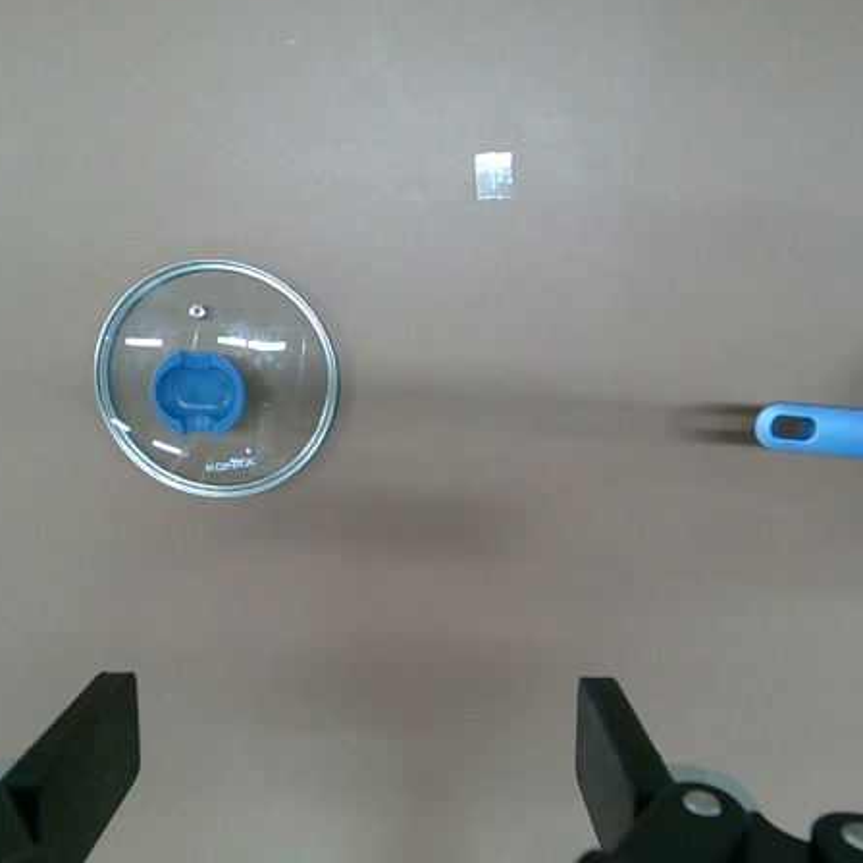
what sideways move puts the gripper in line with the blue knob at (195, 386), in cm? 13.0cm to the left
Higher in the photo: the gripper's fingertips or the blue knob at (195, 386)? the blue knob at (195, 386)
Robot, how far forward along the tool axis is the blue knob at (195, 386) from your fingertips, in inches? 13.0in
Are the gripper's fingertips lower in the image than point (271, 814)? no
